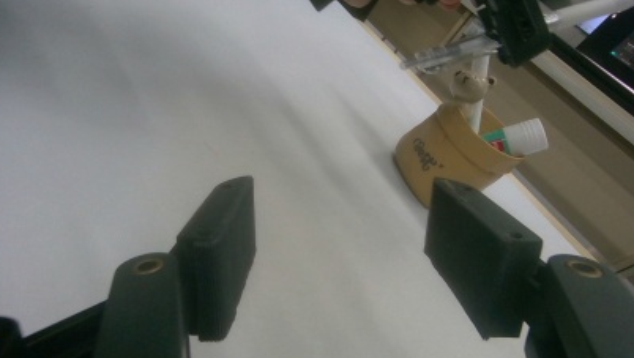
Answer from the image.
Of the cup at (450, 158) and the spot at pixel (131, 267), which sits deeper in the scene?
the cup at (450, 158)
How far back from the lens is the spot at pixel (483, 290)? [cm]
7.6 cm
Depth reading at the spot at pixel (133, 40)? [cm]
25.3 cm
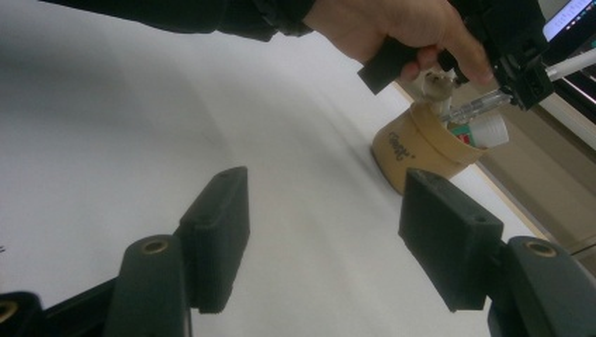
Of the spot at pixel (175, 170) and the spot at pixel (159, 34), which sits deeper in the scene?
the spot at pixel (159, 34)
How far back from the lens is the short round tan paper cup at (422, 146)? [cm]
27.0 cm
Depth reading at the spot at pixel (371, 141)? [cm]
34.8 cm
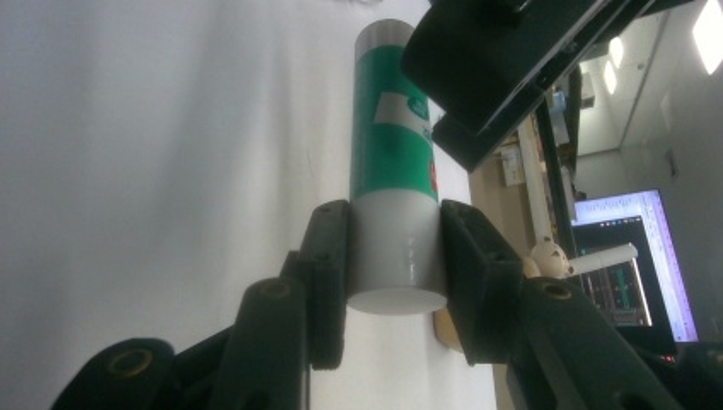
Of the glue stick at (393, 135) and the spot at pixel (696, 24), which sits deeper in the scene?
the spot at pixel (696, 24)
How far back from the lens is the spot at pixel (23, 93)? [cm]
8.2 cm
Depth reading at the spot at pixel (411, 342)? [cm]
25.1 cm
